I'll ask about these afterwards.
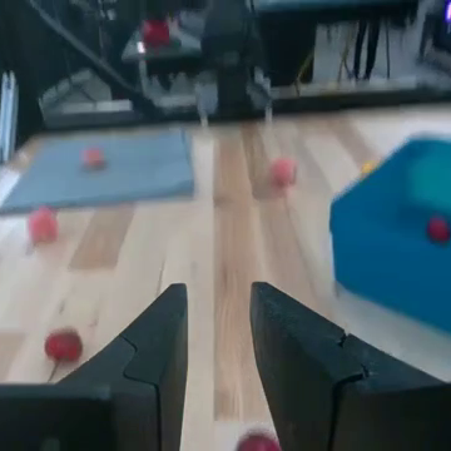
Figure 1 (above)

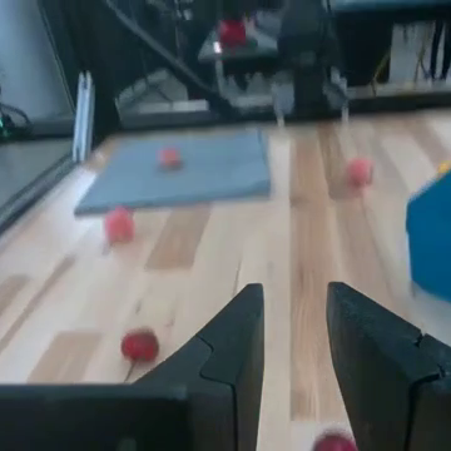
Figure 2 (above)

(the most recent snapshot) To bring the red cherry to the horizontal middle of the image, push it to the right.
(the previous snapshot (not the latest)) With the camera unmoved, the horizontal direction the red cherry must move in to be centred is right.
